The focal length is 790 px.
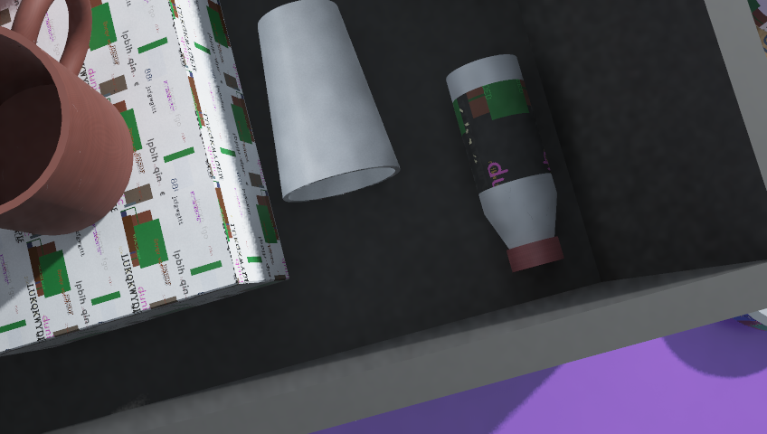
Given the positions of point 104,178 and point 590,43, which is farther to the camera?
point 590,43

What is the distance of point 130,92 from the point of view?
1.261 feet

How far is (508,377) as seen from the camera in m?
0.247

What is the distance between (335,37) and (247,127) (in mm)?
68

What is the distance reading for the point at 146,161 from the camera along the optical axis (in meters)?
0.380

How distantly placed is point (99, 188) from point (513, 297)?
0.792 ft

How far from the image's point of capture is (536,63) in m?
0.481

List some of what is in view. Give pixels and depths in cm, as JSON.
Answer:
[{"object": "bottle", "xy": [507, 157], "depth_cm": 43.2}]

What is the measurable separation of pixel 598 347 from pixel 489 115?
21.2 cm

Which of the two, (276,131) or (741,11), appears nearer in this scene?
(741,11)

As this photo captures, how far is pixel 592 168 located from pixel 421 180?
0.102 meters

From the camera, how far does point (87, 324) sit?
38.5 cm

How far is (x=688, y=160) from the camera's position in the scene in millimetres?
305

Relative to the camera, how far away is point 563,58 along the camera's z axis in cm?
42.7

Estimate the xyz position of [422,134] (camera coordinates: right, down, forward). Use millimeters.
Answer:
(24, -50, 477)

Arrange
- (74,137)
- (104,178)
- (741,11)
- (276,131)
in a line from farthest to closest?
(276,131) → (104,178) → (74,137) → (741,11)

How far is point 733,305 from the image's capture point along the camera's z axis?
0.249 metres

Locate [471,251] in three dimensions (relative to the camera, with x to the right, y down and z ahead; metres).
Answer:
(0.053, 0.021, 0.469)
